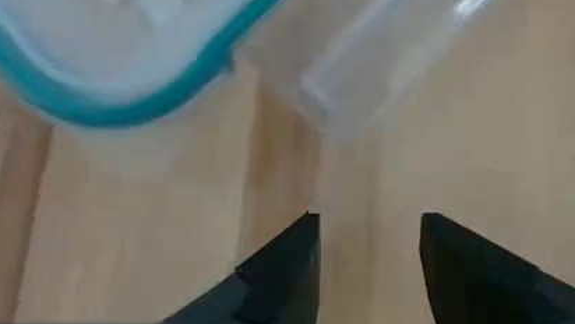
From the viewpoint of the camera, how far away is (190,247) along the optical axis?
0.151 meters

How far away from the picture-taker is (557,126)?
0.464 ft

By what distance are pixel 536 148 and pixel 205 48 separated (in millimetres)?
114

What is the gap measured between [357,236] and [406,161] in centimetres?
3.0

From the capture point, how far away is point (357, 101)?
0.497 feet

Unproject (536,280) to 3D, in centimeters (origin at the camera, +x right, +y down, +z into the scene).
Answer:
(3.9, 1.9, 6.8)

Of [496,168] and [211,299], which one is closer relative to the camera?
[211,299]

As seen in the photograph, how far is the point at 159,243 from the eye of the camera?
15.3cm

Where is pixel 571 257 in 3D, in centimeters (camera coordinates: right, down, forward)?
(8.9, 3.0, 13.3)

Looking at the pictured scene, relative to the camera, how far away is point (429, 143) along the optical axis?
0.147 m

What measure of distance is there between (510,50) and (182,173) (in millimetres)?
120

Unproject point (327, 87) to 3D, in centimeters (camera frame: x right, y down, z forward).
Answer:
(1.4, -2.5, 15.2)

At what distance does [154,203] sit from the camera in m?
0.156

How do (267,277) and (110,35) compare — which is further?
(110,35)

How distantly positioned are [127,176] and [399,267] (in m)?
0.095

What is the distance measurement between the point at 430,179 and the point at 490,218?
0.023 meters

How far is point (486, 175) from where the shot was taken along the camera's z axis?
142 millimetres

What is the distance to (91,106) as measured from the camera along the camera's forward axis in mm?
157

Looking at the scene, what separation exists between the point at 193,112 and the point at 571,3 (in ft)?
0.454

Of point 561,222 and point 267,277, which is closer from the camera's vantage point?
point 267,277

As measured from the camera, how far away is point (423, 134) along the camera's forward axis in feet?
0.484
